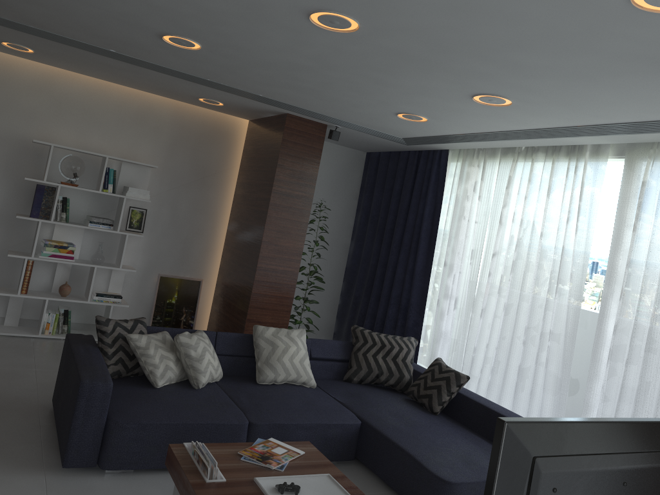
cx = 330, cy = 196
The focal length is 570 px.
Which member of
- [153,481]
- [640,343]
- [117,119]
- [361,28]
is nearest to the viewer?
[361,28]

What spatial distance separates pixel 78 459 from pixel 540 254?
3.60 metres

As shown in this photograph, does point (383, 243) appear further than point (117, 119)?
Yes

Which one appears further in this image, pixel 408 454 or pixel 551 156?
pixel 551 156

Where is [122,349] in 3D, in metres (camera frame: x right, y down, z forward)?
(-1.36, 1.00, 3.74)

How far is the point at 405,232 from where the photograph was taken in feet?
20.2

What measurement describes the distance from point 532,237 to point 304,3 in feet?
10.2

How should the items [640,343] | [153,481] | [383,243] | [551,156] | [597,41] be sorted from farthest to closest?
1. [383,243]
2. [551,156]
3. [640,343]
4. [153,481]
5. [597,41]

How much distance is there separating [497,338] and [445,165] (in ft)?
5.97

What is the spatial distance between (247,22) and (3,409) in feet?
9.52

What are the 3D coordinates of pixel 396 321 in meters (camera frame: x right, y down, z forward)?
(0.71, 1.35, 6.11)

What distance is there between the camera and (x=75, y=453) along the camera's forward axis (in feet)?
9.95

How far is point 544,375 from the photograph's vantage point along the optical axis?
4414 millimetres

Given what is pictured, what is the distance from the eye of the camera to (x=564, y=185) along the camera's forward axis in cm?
470

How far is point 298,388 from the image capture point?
4221 mm

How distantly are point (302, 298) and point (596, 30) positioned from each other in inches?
186

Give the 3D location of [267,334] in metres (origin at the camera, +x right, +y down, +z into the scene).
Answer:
(-0.48, 1.06, 4.38)

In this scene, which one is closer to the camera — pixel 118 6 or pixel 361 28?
pixel 361 28

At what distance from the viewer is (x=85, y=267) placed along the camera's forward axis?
580 centimetres

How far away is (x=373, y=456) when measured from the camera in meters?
3.73

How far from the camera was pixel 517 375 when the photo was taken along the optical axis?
4639 millimetres

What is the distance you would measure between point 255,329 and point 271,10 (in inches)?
99.0

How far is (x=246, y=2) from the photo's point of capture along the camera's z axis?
2788mm
